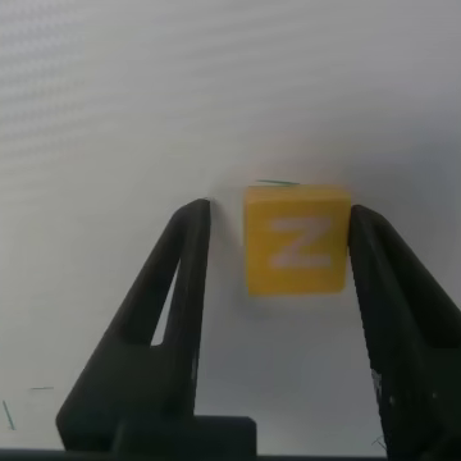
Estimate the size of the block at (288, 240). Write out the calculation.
Real size ~ 3.3 cm
Edge pixels: (245, 240), (346, 240)
Size in pixels = 346 - 245 = 101 px
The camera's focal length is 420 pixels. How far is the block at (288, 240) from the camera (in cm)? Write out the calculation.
Distance from the camera = focal length * real size / size in pixels = 420 * 3.3 / 101 = 13.7 cm
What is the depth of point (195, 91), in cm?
11.4
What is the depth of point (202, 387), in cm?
15.1
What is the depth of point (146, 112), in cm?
11.5
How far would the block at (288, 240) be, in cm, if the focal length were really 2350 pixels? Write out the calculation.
Distance from the camera = focal length * real size / size in pixels = 2350 * 3.3 / 101 = 76.8 cm
